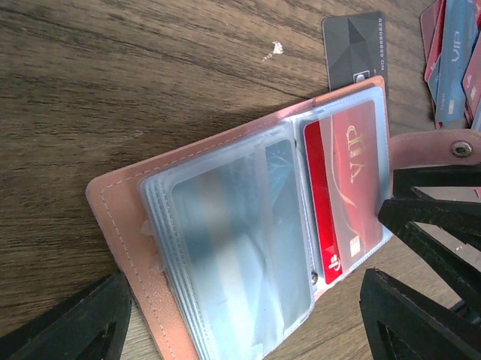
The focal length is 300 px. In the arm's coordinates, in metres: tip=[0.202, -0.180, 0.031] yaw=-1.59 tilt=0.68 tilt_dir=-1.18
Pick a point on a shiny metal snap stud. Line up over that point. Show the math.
Shiny metal snap stud: at (461, 148)
Where the gripper would land: (226, 276)
Error right in the picture ≈ 0.134 m
Error up in the picture ≈ 0.040 m
Picture right, in the arm's axes = (cos(yaw), sin(yaw)) = (cos(-1.59), sin(-1.59)) = (-0.019, -1.000)
Picture up, in the arm's axes = (-sin(yaw), cos(yaw)) = (1.000, -0.019)
Move = error right × picture right + error up × picture up = 0.134 × (-0.019, -1.000) + 0.040 × (1.000, -0.019) = (0.037, -0.135) m
Target = tip + move = (0.202, -0.180) + (0.037, -0.135) = (0.239, -0.315) m
Length of the move = √(0.037² + (-0.135)²) = 0.140 m
Lined up before the move (within 0.02 m)? 0.140 ≥ 0.02, so no
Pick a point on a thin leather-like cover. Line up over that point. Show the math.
Thin leather-like cover: at (113, 193)
Where the gripper would land: (226, 276)
Error right in the picture ≈ -0.034 m
Error up in the picture ≈ 0.033 m
Picture right, in the arm's axes = (cos(yaw), sin(yaw)) = (cos(-1.59), sin(-1.59)) = (-0.019, -1.000)
Picture up, in the arm's axes = (-sin(yaw), cos(yaw)) = (1.000, -0.019)
Move = error right × picture right + error up × picture up = -0.034 × (-0.019, -1.000) + 0.033 × (1.000, -0.019) = (0.034, 0.033) m
Target = tip + move = (0.202, -0.180) + (0.034, 0.033) = (0.236, -0.147) m
Length of the move = √(0.034² + 0.033²) = 0.047 m
Lined up before the move (within 0.02 m)? 0.047 ≥ 0.02, so no
